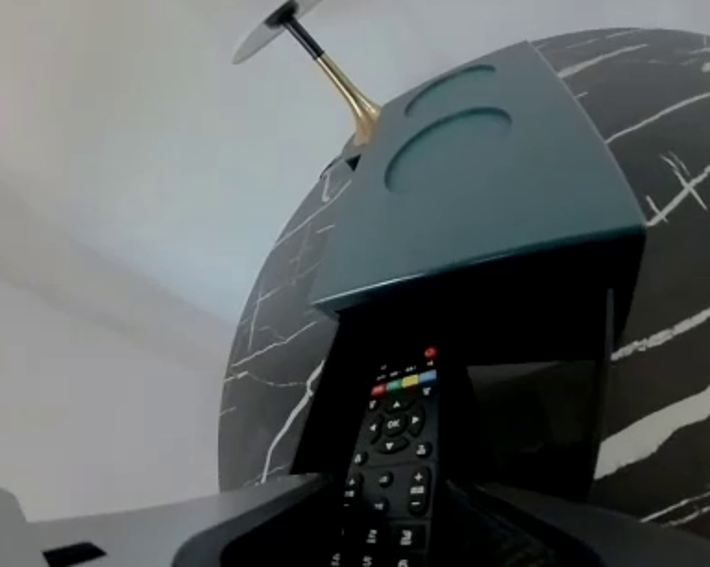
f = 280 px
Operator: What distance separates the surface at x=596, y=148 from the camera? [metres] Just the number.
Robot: 0.08
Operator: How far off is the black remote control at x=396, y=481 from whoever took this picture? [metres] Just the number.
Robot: 0.08
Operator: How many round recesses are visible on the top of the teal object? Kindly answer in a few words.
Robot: Two round recesses.
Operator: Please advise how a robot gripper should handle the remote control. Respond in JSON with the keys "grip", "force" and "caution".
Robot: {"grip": "hold it by its two long side edges", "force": "gentle but firm", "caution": "avoid pressing the buttons on its face"}
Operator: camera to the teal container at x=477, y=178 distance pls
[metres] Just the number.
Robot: 0.12
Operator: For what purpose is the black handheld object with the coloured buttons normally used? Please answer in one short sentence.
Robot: It is normally used to operate a television or similar device from a distance.
